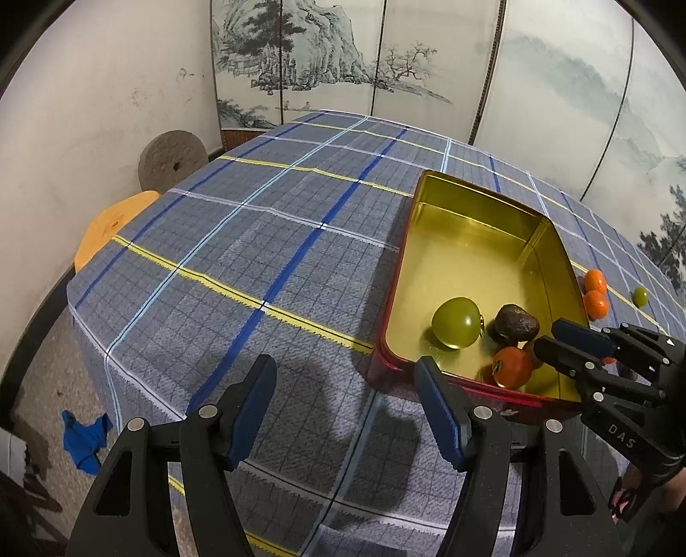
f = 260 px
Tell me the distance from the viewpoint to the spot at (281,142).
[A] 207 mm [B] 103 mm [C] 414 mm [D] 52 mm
[C]
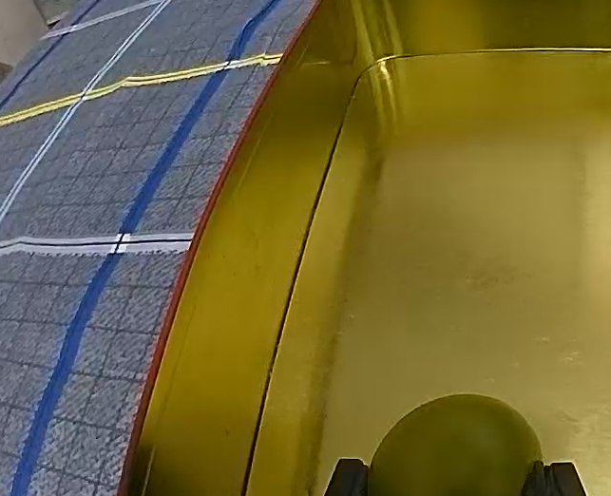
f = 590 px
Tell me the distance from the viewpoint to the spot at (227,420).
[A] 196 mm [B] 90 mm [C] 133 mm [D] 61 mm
[C]
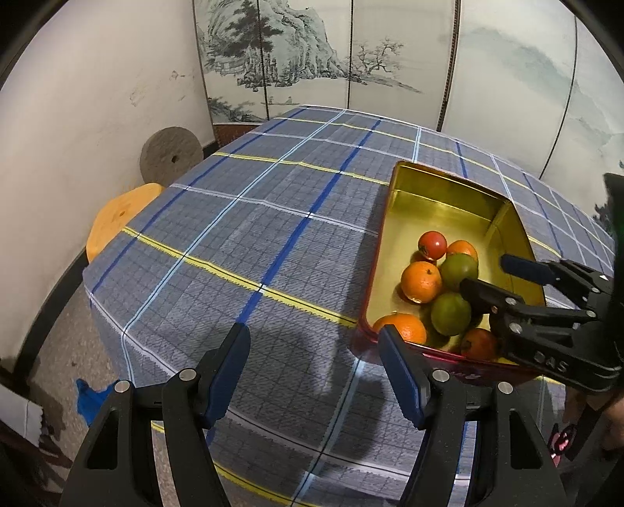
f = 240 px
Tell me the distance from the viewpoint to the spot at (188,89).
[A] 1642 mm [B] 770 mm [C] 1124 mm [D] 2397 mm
[C]
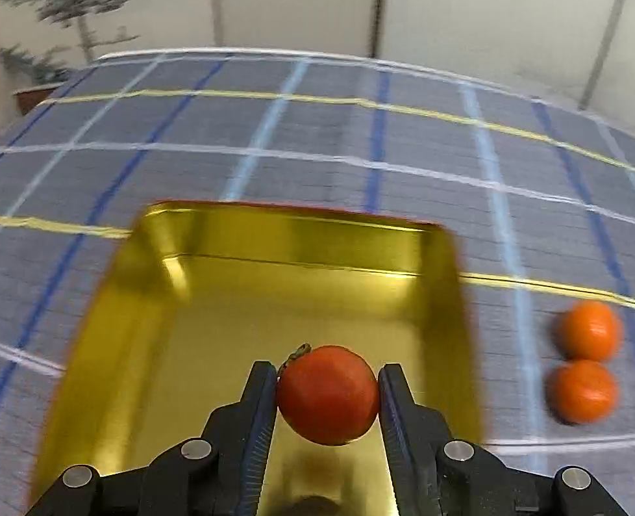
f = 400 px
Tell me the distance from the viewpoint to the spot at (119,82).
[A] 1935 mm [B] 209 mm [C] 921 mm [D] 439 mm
[D]
